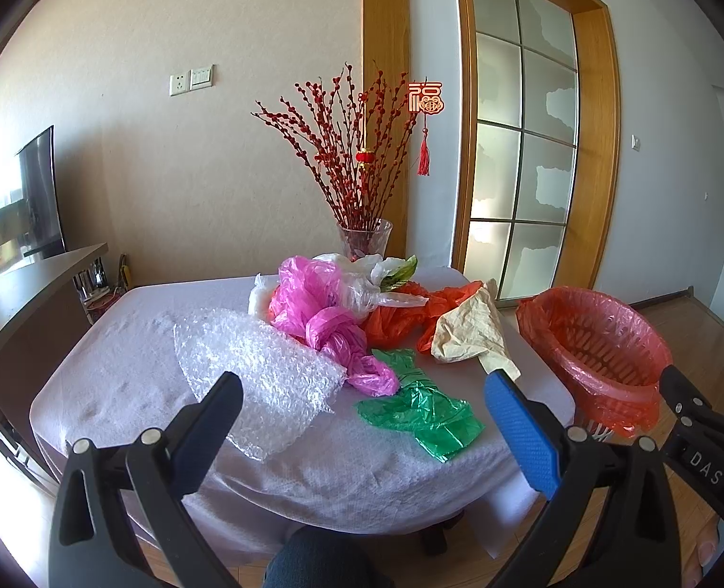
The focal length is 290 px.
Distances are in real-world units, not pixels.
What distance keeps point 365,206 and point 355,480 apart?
1.897 feet

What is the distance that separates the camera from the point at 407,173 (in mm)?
959

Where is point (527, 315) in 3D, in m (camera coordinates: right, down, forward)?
(0.249, 0.032, 0.389)

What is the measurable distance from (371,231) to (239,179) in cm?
54.9

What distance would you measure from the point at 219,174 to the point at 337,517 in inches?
40.41

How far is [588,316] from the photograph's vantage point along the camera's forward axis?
0.455 metres

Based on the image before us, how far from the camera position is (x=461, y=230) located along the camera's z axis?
108.2 centimetres

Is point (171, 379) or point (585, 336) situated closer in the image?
point (171, 379)

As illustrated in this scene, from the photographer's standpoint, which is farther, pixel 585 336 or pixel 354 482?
pixel 585 336

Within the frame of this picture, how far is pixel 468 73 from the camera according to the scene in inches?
31.07

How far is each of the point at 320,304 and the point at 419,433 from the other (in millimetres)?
170

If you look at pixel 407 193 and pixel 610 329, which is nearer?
pixel 610 329

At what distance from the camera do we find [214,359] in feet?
0.947

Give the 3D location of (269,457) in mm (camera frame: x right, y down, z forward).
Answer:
(-78, 136, 208)

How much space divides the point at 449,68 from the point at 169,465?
1195 millimetres

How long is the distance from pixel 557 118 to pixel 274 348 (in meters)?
1.827

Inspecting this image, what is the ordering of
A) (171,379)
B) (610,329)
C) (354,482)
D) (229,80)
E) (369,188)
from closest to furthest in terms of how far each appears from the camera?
(354,482)
(171,379)
(610,329)
(369,188)
(229,80)

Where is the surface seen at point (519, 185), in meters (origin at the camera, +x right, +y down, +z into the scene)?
(0.857, -0.591, 1.344)

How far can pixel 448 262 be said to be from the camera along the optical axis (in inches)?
45.93

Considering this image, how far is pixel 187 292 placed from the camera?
1.574 ft

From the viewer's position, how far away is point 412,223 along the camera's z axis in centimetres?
106.8

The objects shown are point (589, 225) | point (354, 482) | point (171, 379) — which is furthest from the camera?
point (589, 225)

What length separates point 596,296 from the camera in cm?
43.6
